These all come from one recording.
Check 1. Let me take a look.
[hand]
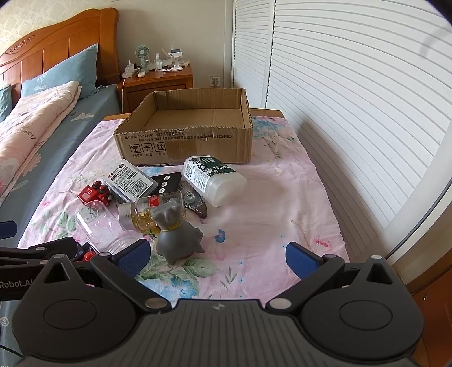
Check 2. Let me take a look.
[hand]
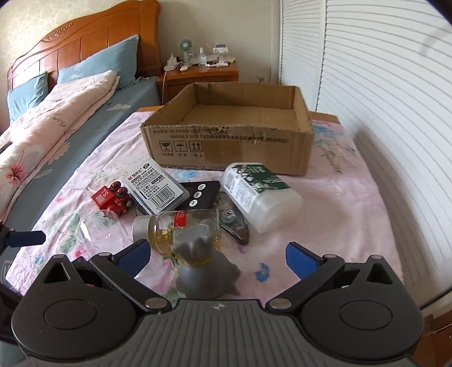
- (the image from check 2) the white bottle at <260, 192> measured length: 3.7 inches
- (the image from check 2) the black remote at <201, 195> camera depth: 10.3 inches
